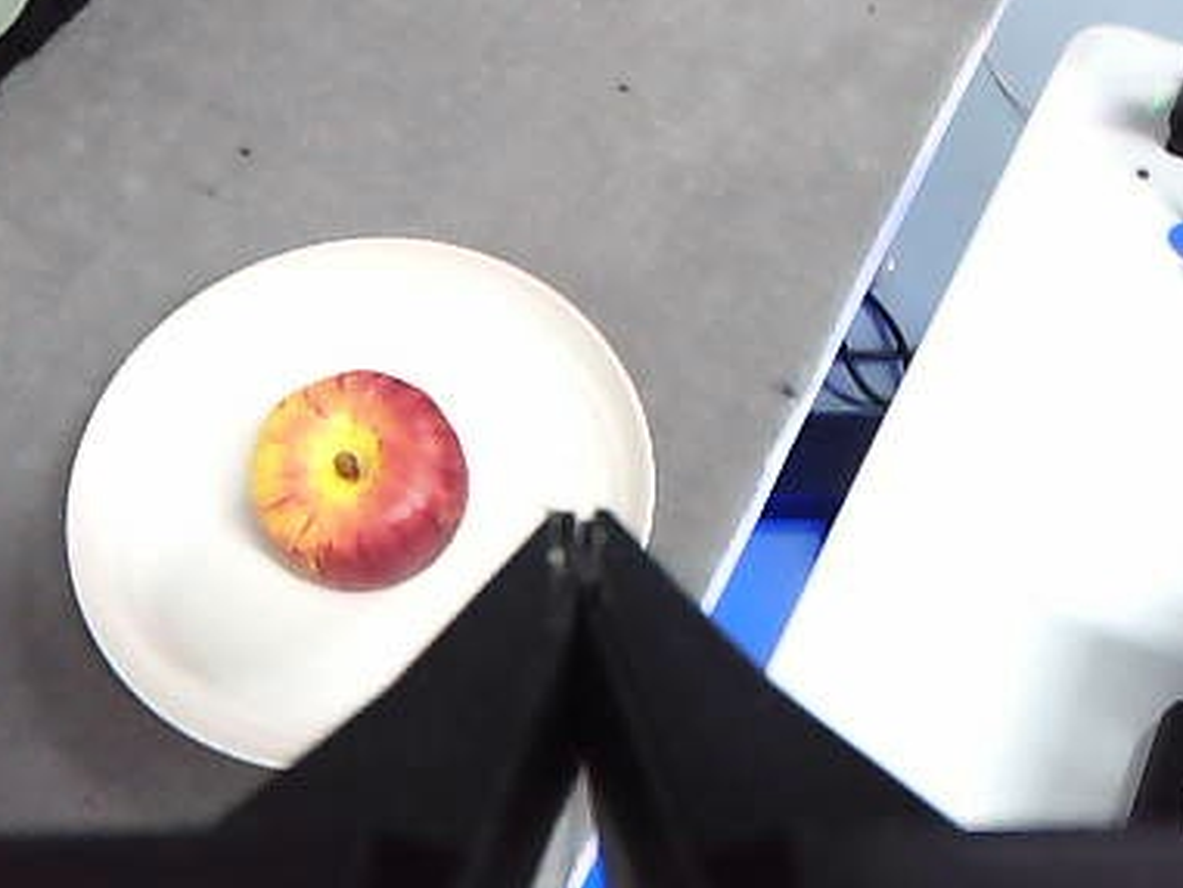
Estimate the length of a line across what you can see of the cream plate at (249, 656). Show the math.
True span ≈ 20.0 cm
Edges: (90, 626), (579, 314)
Apparent span = sqrt((579 - 90)^2 + (626 - 314)^2) = 580 px
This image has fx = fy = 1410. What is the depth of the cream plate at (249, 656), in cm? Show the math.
Depth = focal length * true span / apparent span = 1410 * 20.0 / 580 = 48.6 cm
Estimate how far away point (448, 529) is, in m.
0.489
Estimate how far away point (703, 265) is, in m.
0.566
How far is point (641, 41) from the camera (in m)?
0.628
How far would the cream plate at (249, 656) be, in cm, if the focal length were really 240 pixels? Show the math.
Depth = focal length * true span / apparent span = 240 * 20.0 / 580 = 8.3 cm
